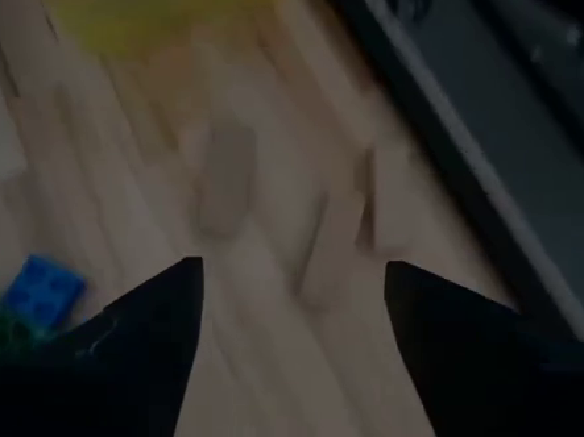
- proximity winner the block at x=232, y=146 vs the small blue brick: the small blue brick
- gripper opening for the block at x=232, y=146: 32 millimetres
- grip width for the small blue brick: 35 millimetres
